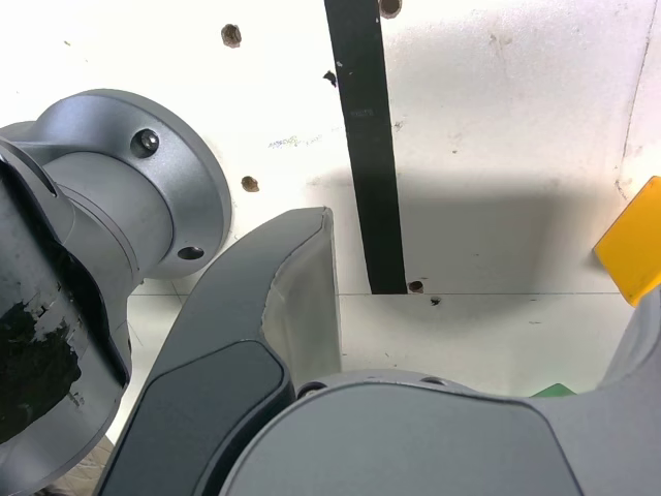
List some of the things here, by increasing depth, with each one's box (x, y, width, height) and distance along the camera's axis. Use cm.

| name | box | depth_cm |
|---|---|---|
| yellow block | [595, 177, 66, 129] | 16.4 |
| green object | [533, 383, 42, 15] | 24.5 |

